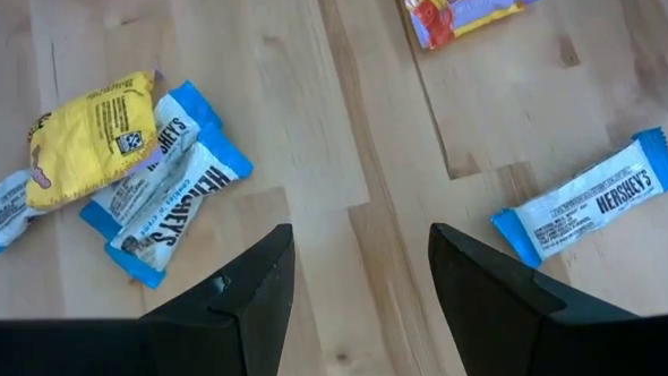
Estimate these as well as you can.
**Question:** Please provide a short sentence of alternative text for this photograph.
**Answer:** Several wrapped snacks lie scattered on a wooden surface in front of two black gripper fingers.

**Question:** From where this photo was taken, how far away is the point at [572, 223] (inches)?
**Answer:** 6.9

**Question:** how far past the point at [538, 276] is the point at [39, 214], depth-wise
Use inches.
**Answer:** 4.6

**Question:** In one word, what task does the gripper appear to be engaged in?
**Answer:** Picking

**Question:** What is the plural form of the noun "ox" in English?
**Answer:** The plural form of "ox" is "oxen".

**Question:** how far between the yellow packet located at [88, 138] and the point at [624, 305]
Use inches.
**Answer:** 11.0

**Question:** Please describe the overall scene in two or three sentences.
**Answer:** A light wooden surface is viewed from above, with dark gripper fingers at the lower edge. On the left, a yellow packet rests on blue and white wrapped bars, some of which are labelled Hershey's. Another blue and white Hershey's bar lies on the right, and a colourful packet is partly visible at the top.

